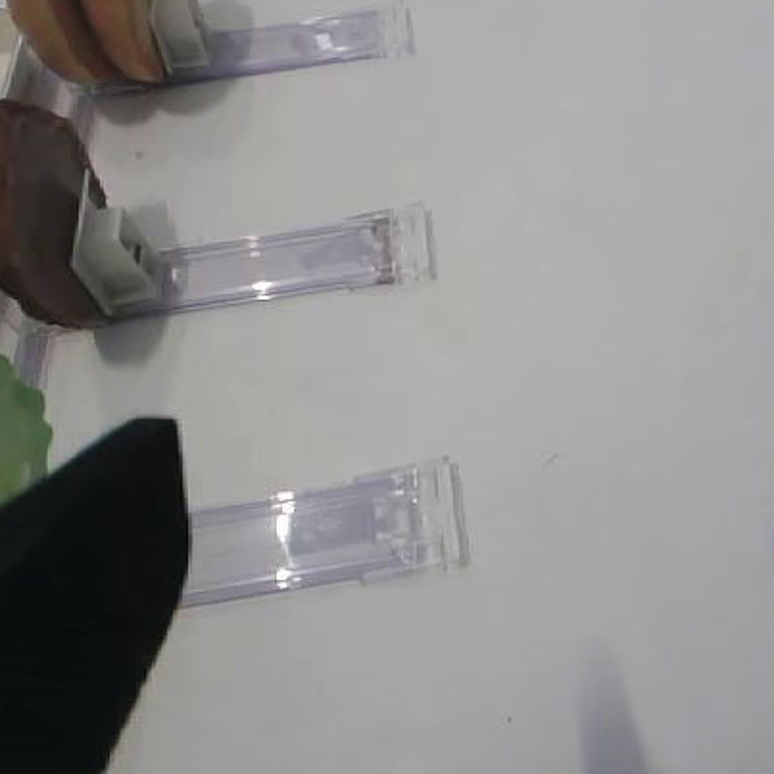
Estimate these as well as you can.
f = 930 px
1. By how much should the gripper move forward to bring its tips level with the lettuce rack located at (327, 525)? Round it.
About 7 in, forward only.
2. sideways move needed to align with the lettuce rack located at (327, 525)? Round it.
Roughly 2 in to the left.
